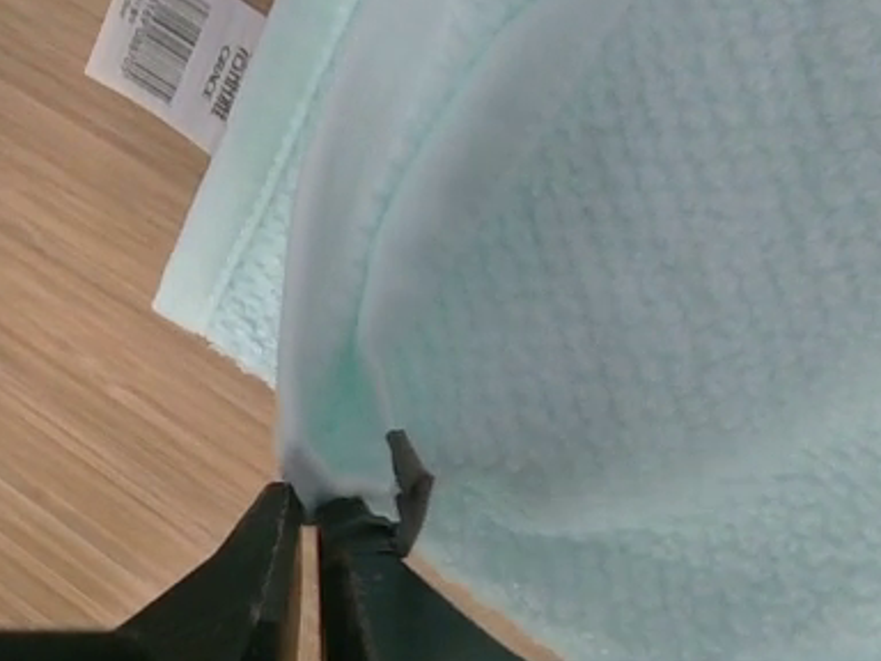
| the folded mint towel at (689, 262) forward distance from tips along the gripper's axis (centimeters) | 2.5 |
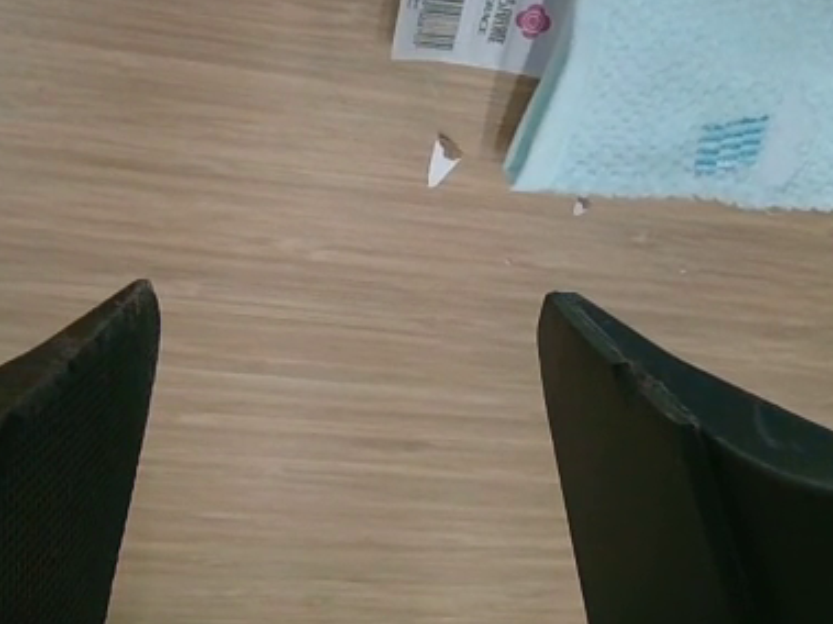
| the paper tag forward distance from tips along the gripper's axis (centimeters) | 10.7 |
